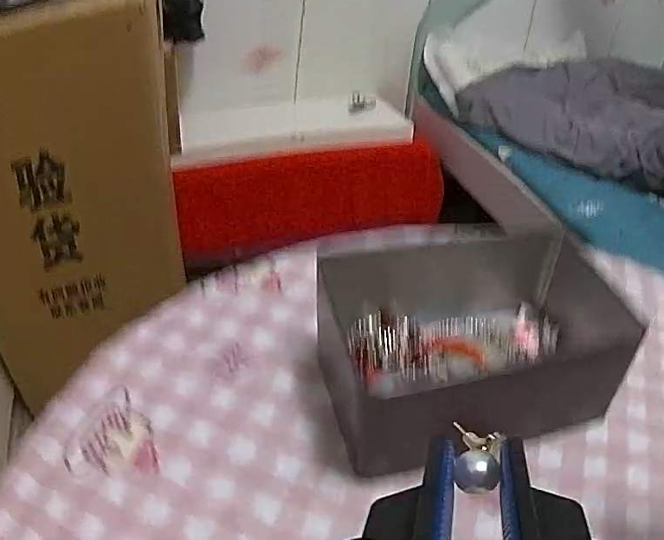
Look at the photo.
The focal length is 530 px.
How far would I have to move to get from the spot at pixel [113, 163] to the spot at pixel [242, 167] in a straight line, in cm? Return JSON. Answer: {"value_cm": 48.5}
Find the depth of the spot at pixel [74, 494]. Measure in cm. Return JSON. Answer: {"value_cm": 22.3}
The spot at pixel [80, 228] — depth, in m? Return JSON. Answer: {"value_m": 0.906}
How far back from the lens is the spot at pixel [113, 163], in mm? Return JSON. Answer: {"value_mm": 867}
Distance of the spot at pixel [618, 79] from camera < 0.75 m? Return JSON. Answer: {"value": false}
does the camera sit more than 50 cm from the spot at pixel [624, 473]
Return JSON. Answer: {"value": false}
